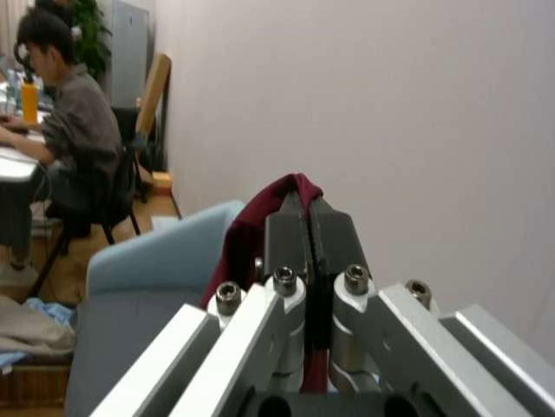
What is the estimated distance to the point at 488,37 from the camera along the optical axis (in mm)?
591

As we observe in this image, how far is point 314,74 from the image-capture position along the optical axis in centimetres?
108.9

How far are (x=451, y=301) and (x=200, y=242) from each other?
3.831 ft

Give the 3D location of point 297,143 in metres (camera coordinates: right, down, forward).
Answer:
(0.094, -0.206, 1.177)

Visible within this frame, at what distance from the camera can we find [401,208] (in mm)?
761

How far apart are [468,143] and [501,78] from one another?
0.109 m

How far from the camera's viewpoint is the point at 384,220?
80.7 centimetres

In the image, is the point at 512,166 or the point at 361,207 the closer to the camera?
the point at 512,166

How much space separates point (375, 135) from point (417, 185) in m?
0.180

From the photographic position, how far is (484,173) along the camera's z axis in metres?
0.593

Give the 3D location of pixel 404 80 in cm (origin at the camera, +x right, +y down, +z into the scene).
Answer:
(35.0, -26.1, 75.7)

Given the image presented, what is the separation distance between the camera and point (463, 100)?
24.82 inches

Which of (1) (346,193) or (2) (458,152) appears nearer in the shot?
(2) (458,152)

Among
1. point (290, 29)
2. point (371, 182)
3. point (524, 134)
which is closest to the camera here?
point (524, 134)

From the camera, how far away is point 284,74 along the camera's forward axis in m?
1.268

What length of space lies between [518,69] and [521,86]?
0.028 meters

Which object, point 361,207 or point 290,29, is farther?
point 290,29

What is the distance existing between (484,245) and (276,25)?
3.687 ft

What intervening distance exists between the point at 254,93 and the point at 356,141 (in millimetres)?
787

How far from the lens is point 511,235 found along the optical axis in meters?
0.552

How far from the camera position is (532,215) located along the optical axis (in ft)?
1.724

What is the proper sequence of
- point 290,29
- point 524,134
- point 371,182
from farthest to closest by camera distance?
point 290,29
point 371,182
point 524,134

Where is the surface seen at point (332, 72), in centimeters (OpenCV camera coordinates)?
(20.6, -36.5, 100.1)
